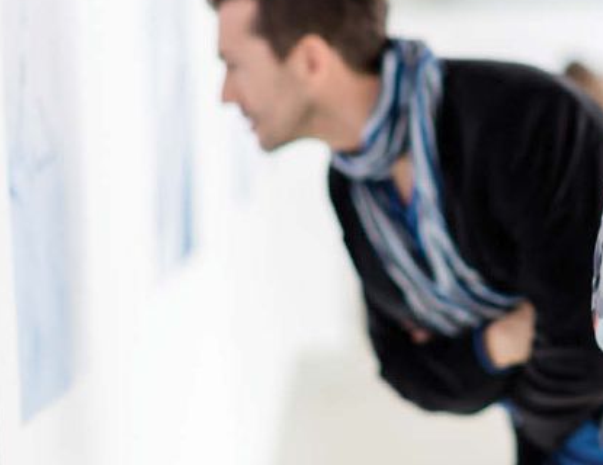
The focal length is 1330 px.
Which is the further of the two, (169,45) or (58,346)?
(169,45)

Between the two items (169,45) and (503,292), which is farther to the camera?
(169,45)

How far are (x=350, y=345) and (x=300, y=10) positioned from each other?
7.03m

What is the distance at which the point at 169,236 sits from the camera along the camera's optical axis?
2836mm

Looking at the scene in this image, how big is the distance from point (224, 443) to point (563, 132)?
2.28 metres

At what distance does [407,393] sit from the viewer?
2155 millimetres

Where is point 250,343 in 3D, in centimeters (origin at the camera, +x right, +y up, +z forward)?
(-19, -43, 519)

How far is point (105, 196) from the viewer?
215 centimetres

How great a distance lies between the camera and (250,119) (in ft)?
7.32

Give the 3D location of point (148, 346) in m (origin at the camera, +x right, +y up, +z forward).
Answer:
(-0.29, -0.22, 2.57)

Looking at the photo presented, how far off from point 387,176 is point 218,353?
191 cm

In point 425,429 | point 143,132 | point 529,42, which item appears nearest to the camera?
point 143,132

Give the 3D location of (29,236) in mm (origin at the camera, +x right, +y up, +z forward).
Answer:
(-323, -4, 1629)

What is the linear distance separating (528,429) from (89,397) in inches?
25.9

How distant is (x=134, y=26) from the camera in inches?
97.1

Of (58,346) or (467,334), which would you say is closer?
(58,346)

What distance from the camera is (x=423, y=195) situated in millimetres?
1989

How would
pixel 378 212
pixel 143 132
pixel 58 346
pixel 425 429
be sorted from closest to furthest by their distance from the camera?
pixel 58 346
pixel 378 212
pixel 143 132
pixel 425 429

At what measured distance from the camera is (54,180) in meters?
1.77

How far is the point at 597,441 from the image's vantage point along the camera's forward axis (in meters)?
1.99

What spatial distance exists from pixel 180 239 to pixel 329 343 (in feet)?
19.9

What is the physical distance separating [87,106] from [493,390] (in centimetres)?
76

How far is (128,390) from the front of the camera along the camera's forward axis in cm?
232
